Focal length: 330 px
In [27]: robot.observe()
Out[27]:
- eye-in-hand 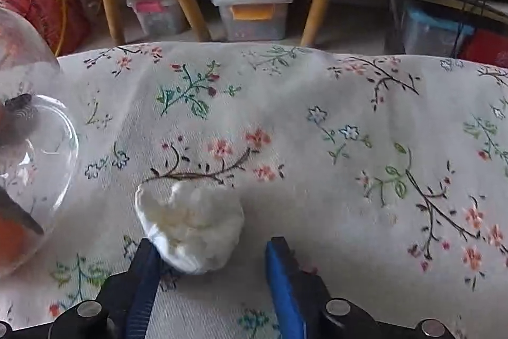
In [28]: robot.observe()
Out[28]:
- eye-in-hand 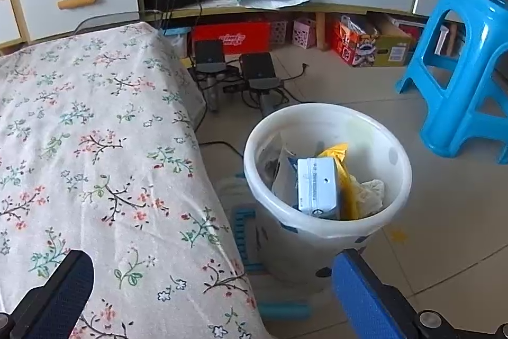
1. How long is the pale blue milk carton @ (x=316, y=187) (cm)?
5.5 cm.
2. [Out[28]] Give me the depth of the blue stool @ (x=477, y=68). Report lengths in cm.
60.7 cm.
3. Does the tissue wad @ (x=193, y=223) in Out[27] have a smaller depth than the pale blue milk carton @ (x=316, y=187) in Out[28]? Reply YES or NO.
YES.
